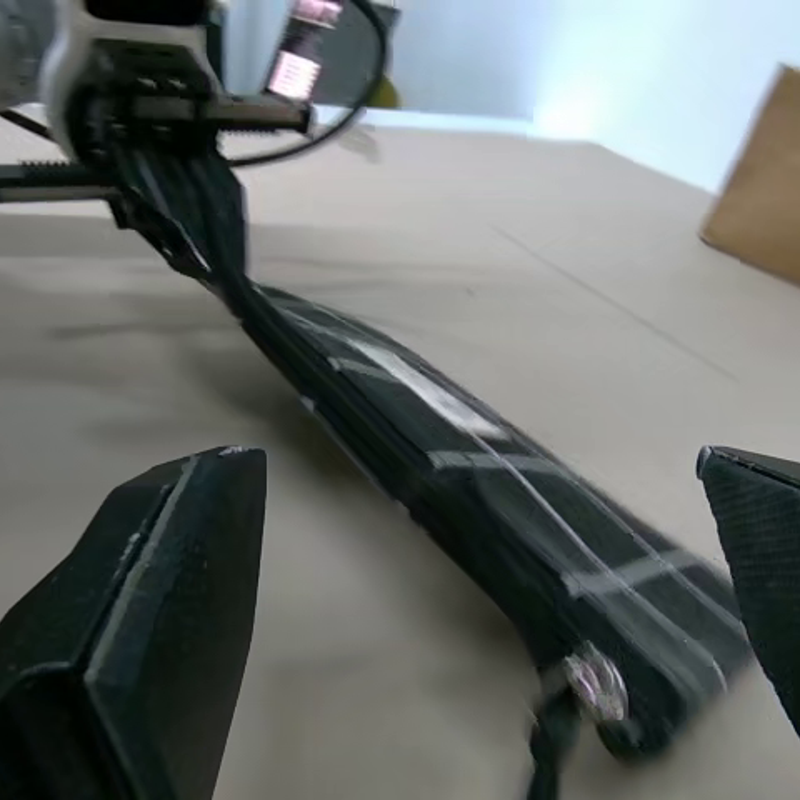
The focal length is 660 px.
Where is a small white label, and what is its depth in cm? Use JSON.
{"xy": [440, 400], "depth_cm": 19.0}
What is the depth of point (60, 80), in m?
0.23
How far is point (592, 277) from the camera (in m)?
0.45
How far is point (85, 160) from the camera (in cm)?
23.6
